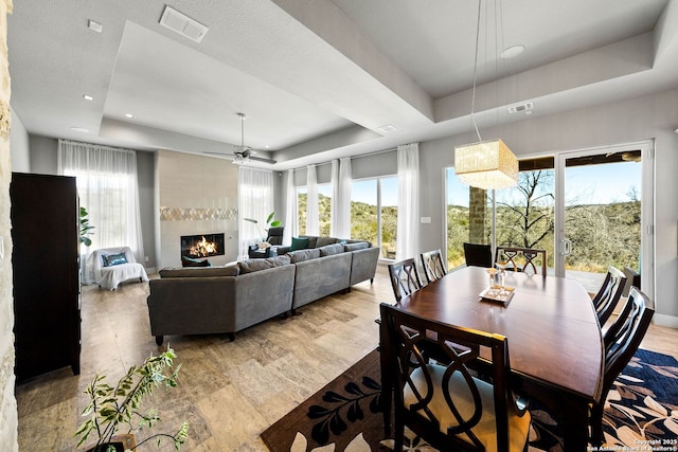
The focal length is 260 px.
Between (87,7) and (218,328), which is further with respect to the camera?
(218,328)

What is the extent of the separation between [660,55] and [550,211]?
200 cm

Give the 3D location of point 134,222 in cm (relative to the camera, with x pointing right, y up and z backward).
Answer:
(-447, 7, -566)

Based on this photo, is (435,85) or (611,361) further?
(435,85)

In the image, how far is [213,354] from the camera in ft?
8.38

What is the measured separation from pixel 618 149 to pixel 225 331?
5.26m

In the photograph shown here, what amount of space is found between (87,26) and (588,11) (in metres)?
4.08

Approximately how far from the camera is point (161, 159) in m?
5.58

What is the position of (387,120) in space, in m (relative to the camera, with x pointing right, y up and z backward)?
(0.72, 1.59, -3.89)

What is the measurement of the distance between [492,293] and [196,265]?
339 centimetres

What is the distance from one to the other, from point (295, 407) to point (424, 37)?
11.5 ft

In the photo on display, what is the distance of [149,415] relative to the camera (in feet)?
2.92

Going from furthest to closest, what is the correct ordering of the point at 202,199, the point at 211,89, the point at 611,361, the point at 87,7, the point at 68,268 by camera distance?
the point at 202,199 > the point at 211,89 > the point at 68,268 > the point at 87,7 > the point at 611,361

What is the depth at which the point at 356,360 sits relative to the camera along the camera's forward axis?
7.98ft

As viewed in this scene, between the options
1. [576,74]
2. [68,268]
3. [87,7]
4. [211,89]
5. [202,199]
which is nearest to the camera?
[87,7]

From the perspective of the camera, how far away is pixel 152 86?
11.6 ft

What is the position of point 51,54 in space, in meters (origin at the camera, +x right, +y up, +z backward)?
(-2.44, 1.46, -2.20)

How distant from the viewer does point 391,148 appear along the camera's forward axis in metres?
5.65

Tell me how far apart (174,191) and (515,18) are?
6.38m

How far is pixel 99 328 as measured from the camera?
10.1 ft

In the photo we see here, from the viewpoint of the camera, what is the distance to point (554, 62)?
301 cm

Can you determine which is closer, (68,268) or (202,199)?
(68,268)

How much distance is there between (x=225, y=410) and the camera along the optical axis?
72.7 inches
